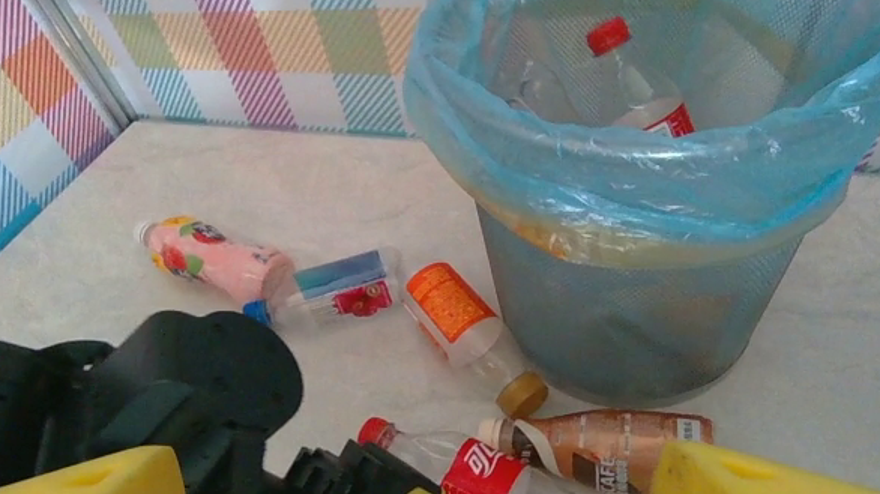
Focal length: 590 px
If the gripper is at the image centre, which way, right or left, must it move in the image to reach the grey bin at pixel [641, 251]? right
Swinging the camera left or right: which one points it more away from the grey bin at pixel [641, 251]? left
